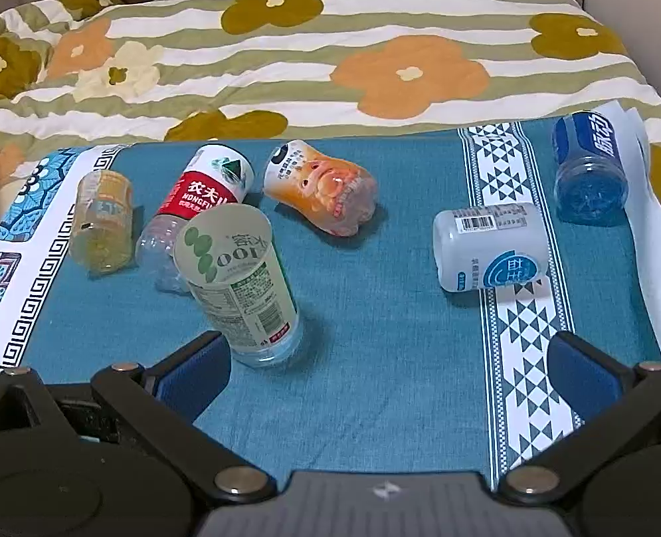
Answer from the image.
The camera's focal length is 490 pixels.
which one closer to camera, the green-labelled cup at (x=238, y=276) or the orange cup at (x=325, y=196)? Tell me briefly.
Going with the green-labelled cup.
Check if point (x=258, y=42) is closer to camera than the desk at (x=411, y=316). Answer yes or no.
No
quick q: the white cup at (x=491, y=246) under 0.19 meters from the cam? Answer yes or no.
No
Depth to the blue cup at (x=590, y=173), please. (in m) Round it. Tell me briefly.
The blue cup at (x=590, y=173) sits about 0.35 meters away.
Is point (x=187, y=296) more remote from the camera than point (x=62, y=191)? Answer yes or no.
No
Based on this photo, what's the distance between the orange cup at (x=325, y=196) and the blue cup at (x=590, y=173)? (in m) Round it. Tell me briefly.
About 0.21 meters.
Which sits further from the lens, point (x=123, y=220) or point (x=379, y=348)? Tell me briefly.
Probably point (x=123, y=220).
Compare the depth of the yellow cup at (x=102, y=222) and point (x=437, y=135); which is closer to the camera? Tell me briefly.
The nearer one is the yellow cup at (x=102, y=222).
